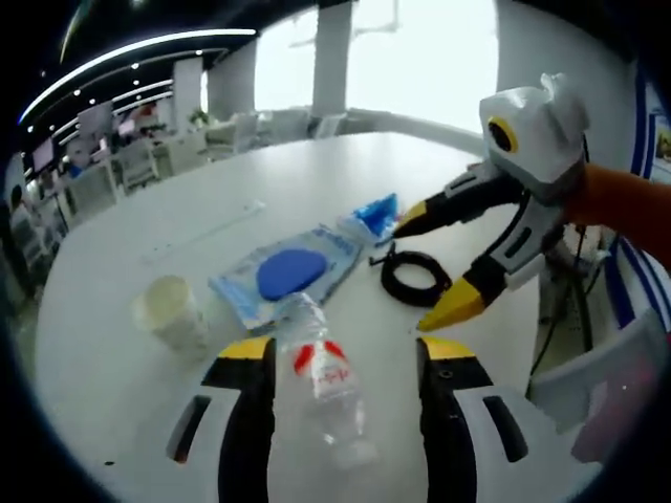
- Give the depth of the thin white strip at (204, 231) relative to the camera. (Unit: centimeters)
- The camera is 38.8 centimeters from the thin white strip at (204, 231).
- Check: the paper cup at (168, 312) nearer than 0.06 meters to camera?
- No.
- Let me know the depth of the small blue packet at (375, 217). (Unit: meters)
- Depth: 0.415 meters.
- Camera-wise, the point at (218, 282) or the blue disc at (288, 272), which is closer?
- Should be the point at (218, 282).
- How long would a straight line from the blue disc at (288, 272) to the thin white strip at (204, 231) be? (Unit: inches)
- It's about 9.3 inches.
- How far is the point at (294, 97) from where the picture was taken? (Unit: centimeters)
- The camera is 292.5 centimeters from the point at (294, 97).
